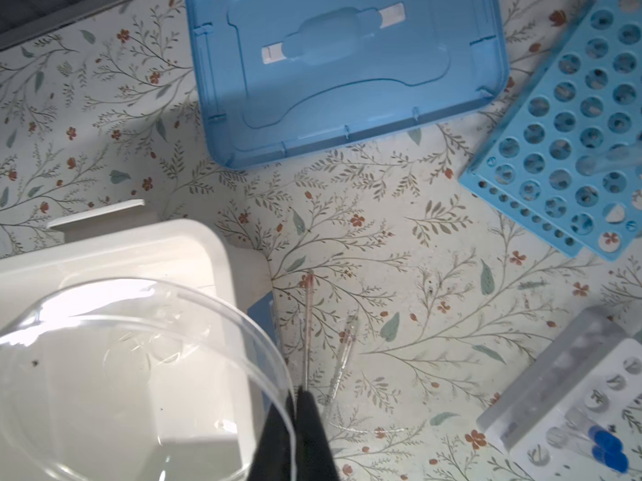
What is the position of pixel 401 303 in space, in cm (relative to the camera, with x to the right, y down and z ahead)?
(8.8, 6.6, 35.1)

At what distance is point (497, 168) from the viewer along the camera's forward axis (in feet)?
0.932

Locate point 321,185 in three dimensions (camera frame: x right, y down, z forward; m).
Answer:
(-0.002, -0.062, 0.360)

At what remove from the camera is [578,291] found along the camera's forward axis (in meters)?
0.331

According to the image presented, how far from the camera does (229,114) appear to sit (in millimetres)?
365

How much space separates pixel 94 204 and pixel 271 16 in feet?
1.085

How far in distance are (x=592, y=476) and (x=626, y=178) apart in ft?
0.895

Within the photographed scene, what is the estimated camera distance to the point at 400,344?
351mm

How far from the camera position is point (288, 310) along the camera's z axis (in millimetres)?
366

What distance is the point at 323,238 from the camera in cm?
36.0

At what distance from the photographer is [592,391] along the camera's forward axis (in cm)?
28.6

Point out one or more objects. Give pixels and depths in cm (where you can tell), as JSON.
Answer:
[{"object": "sky-blue rack", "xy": [609, 124], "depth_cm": 27.7}, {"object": "white tube rack", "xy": [576, 393], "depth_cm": 28.7}, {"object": "thin glass rod", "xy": [308, 327]}, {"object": "clear round glass dish", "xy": [110, 393]}, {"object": "clear pipette", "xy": [345, 353]}, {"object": "white tub", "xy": [100, 251], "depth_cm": 20.7}]

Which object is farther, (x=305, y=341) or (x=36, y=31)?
(x=36, y=31)

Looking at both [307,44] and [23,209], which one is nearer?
[307,44]

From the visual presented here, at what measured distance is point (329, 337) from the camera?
0.361 metres

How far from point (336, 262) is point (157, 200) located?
0.806 ft

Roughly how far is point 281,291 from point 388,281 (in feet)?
0.412

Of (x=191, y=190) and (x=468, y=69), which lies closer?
(x=468, y=69)
